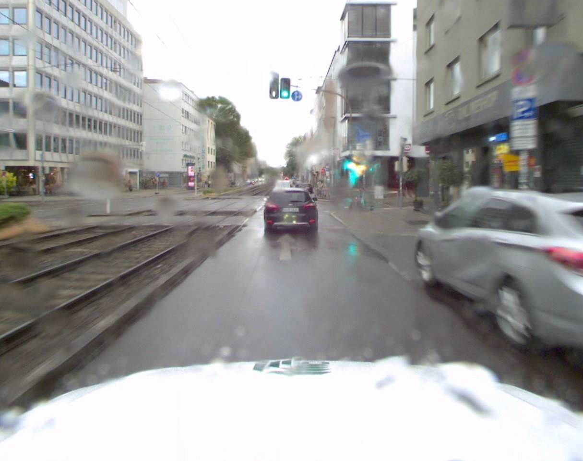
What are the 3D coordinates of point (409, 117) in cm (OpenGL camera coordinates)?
(1037, 989, -4051)

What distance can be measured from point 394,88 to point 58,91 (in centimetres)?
3917

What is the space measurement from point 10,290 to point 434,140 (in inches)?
750

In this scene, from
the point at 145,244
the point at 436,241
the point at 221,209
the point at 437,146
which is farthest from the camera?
the point at 221,209

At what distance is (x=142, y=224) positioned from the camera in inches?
727

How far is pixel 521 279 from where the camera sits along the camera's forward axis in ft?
14.0

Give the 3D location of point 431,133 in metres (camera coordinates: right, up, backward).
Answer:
(6.42, 4.46, -21.17)

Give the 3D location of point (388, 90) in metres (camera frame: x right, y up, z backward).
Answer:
(8.55, 12.29, -40.13)

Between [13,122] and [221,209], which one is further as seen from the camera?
[13,122]

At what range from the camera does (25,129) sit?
158 ft

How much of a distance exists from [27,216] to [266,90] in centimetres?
1237

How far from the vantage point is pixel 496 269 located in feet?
15.5

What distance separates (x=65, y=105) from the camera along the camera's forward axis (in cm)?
5524

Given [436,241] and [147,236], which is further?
[147,236]

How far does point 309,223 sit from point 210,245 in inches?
163

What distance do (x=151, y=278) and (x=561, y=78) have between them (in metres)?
9.38

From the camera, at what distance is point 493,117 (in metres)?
13.8

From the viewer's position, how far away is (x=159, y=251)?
12.0 meters

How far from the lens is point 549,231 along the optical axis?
408 cm

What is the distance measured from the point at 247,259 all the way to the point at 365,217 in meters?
11.1

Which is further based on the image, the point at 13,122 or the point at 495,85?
the point at 13,122

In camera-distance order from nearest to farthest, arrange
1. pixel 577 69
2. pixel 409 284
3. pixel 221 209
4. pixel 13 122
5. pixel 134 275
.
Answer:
pixel 409 284, pixel 134 275, pixel 577 69, pixel 221 209, pixel 13 122

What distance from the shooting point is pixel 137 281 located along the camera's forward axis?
811 centimetres
